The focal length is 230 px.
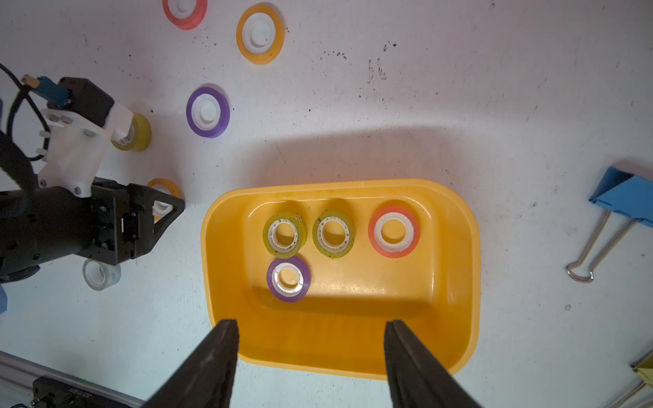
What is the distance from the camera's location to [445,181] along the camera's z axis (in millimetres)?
235

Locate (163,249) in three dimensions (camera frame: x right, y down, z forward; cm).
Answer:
(-21.2, 5.8, 31.2)

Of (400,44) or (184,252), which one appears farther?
(184,252)

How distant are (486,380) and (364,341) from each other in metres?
0.146

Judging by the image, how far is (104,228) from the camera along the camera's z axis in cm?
20.4

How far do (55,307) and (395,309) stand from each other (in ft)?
1.707

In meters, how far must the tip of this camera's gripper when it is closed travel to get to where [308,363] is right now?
0.151

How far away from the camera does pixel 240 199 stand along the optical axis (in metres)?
0.231

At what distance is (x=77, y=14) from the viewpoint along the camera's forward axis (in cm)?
30.0

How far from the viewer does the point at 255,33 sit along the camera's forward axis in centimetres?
25.7

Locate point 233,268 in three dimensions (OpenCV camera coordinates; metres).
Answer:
(-0.100, 0.070, 0.269)

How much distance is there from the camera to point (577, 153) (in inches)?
8.30

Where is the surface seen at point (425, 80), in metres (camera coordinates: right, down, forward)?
(0.108, -0.115, 0.229)

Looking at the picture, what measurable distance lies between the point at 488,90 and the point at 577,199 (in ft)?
0.416

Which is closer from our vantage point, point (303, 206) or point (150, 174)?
point (303, 206)

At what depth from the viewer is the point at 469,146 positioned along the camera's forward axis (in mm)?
228

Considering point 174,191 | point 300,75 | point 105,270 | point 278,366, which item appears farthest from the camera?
point 105,270

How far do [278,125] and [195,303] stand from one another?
9.69 inches

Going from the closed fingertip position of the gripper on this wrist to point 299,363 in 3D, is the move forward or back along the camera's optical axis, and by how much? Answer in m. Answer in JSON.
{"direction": "forward", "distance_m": 0.123}

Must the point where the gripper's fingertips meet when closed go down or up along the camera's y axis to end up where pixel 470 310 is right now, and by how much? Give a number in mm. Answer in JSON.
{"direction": "down", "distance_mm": 30}

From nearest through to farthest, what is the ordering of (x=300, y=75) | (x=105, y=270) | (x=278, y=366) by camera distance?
1. (x=278, y=366)
2. (x=300, y=75)
3. (x=105, y=270)

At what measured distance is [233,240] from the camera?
268 millimetres

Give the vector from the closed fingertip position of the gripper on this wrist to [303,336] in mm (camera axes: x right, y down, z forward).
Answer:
(-16, 82, 149)

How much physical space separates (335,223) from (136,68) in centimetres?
31.2

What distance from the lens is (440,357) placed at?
0.667ft

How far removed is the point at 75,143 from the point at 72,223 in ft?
0.213

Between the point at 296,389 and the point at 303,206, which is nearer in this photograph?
the point at 303,206
